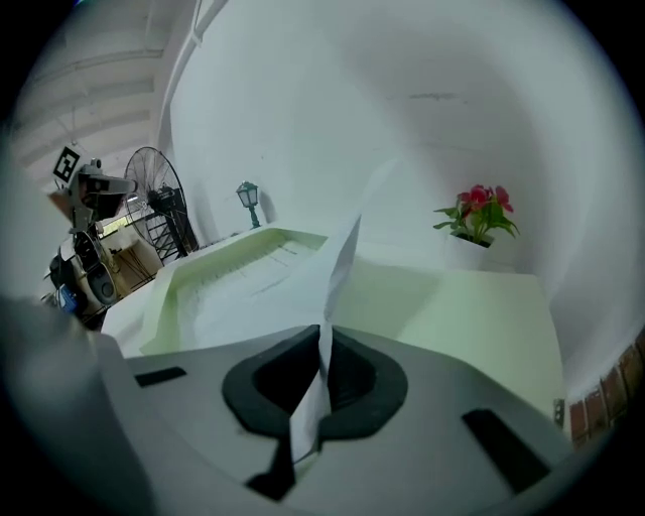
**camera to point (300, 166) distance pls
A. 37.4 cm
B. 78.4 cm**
A

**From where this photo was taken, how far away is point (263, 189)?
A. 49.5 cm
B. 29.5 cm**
A

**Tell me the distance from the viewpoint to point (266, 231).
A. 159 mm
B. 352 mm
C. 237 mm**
B

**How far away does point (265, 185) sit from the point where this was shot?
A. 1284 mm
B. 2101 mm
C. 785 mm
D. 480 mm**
D

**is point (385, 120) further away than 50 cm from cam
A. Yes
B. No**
B

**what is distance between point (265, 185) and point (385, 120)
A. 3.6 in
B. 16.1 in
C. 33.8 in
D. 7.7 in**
B

